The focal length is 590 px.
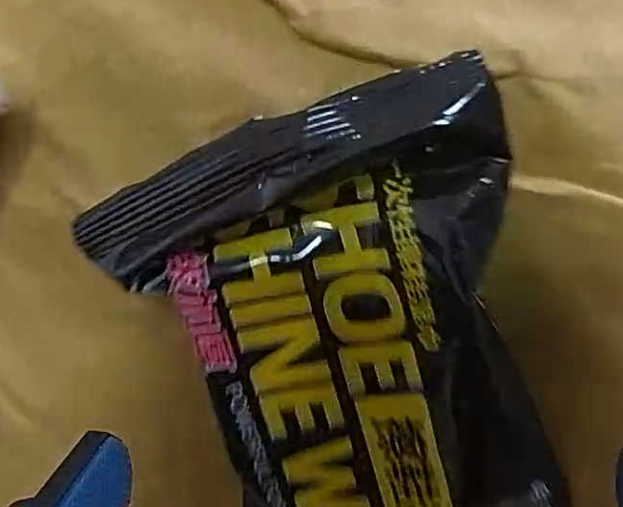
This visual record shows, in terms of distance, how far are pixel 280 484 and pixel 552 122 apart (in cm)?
8.3

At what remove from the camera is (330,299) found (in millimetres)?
88

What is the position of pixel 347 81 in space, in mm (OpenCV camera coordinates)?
(7, -34, 112)

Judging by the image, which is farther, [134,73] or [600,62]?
[134,73]

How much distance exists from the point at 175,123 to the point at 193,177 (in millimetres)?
37

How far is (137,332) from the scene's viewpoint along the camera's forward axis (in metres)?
0.131

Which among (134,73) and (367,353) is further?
(134,73)

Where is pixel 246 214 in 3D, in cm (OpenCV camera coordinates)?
(-1.0, -0.6, 8.7)

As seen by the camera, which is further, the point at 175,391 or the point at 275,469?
the point at 175,391

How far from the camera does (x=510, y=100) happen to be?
10.4 centimetres

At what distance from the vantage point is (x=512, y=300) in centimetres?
10.5

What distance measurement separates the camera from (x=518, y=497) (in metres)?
0.097

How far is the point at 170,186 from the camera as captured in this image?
0.304 ft

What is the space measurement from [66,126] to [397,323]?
9.4cm

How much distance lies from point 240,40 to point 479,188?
62mm

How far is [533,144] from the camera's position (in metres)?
0.103

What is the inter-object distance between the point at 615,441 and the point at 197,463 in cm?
9.4

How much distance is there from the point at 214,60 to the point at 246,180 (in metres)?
0.045

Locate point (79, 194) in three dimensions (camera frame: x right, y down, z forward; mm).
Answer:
(-55, -14, 132)

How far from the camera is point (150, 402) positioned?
0.433ft

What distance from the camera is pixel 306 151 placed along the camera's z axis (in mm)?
86
